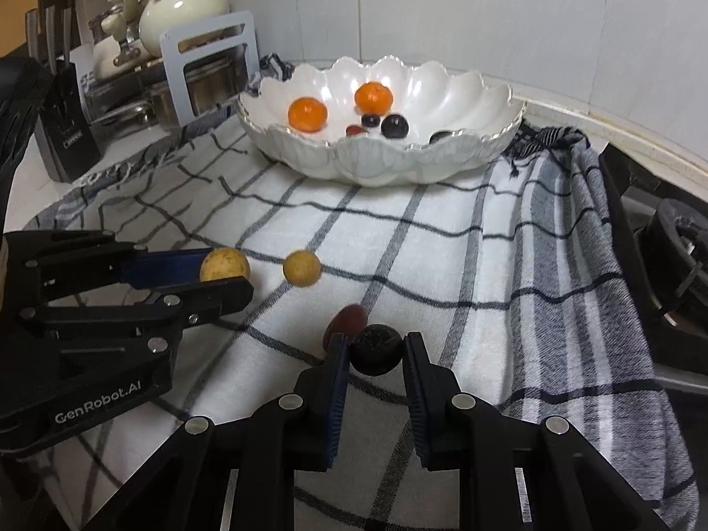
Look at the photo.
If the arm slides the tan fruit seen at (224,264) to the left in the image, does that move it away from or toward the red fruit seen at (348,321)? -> Away from.
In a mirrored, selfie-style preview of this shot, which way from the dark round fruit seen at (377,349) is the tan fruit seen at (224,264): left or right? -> Right.
